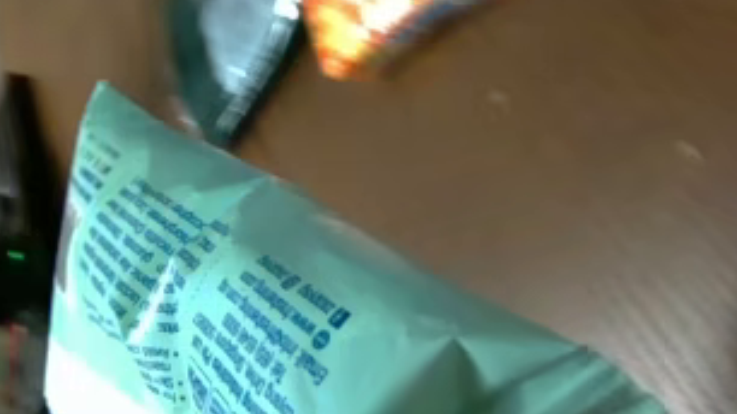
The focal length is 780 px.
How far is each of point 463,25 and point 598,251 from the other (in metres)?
0.097

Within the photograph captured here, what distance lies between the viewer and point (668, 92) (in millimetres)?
223

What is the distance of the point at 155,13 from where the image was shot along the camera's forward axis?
0.467 meters

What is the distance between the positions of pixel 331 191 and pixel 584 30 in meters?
0.119

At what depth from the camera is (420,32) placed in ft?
0.936

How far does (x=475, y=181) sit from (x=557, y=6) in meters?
0.060

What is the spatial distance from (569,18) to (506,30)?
0.075ft

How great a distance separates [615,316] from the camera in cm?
22.4

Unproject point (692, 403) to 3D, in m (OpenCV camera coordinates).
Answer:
(0.081, 0.050, 0.206)

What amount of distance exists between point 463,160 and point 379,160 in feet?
0.137

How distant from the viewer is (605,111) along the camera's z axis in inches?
9.31

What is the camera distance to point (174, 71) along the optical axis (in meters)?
0.419

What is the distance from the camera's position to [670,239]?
0.710 ft

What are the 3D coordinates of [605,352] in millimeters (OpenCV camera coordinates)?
(65, 41, 225)

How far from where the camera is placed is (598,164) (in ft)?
0.771

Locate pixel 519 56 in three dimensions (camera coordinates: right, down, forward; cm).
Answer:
(4.7, -4.8, 26.2)

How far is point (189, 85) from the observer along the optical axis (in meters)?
0.398

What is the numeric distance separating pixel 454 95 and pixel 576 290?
84mm
